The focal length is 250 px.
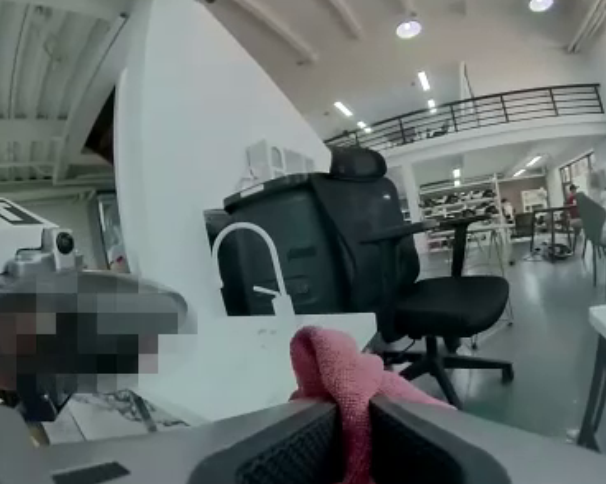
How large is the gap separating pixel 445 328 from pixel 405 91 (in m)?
6.355

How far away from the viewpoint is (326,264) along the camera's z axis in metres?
1.039

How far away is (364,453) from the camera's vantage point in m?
0.083

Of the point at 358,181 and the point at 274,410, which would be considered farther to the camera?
the point at 358,181

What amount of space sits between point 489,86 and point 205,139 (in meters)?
5.914

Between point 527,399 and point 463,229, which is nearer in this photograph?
point 527,399

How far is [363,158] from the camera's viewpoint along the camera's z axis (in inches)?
44.33

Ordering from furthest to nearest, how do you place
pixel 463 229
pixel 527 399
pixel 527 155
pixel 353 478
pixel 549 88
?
pixel 527 155 > pixel 549 88 > pixel 463 229 > pixel 527 399 > pixel 353 478

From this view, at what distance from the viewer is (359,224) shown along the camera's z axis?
3.276 feet

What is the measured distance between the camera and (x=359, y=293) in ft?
2.985

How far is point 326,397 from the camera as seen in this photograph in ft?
0.317

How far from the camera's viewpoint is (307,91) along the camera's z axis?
240.06 inches

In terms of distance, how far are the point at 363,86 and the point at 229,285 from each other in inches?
242.78

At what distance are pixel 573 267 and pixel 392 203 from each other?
255.6 cm

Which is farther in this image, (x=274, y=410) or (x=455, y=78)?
(x=455, y=78)

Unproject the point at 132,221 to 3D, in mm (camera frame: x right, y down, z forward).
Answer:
(-735, -104, 1023)

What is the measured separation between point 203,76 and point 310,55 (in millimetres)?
4562

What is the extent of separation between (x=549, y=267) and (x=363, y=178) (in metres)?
2.688

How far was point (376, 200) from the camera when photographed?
3.684 ft

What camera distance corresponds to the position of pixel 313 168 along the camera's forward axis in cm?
339.9

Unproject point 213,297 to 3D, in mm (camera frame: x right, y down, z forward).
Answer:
(-394, 230, 1066)

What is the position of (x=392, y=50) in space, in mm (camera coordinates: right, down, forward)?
(1842, -4568, 4955)

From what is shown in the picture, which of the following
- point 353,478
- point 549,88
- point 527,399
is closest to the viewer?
point 353,478
